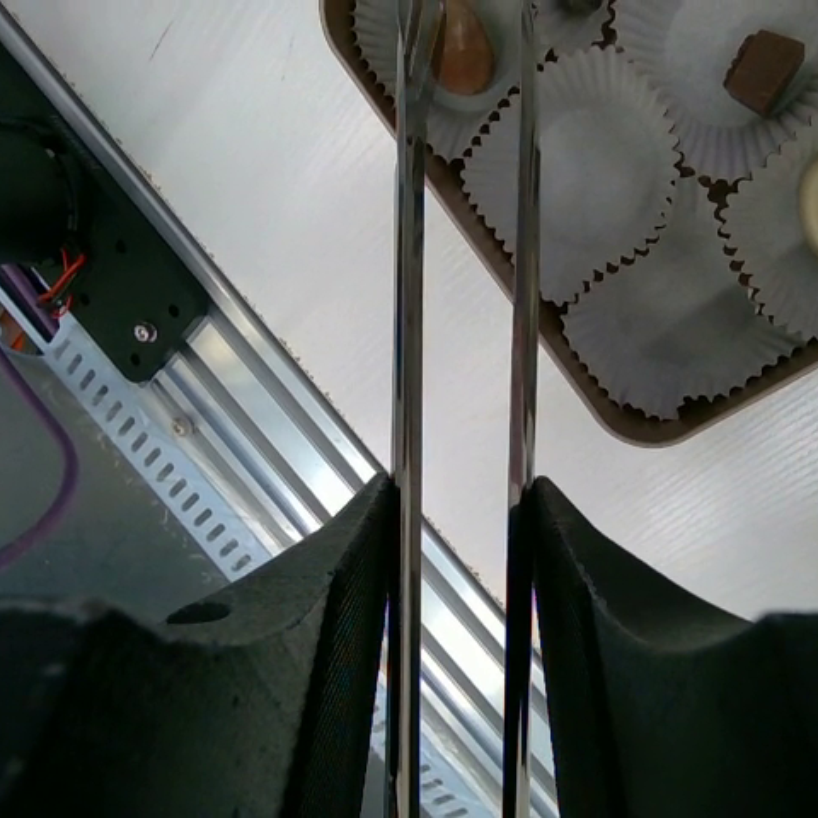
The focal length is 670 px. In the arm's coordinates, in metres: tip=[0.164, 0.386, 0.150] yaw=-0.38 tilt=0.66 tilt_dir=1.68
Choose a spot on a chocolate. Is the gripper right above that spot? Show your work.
Chocolate: at (769, 58)
Spot straight below the gripper: (581, 361)
Error right in the image: about 0.057 m
Error up in the image: about 0.103 m
Image right, in the arm's axes = (cos(yaw), sin(yaw)) = (cos(-0.38), sin(-0.38)) = (0.929, -0.371)
Image up, in the arm's axes = (-sin(yaw), cos(yaw)) = (0.371, 0.929)
Move = error right * image right + error up * image up = 0.057 * (0.929, -0.371) + 0.103 * (0.371, 0.929) = (0.091, 0.075) m
Target = tip + move = (0.164, 0.386) + (0.091, 0.075) = (0.255, 0.461) m
Distance to move = sqrt(0.091^2 + 0.075^2) = 0.118 m
Lined up (within 0.02 m)? 0.118 >= 0.02, so no
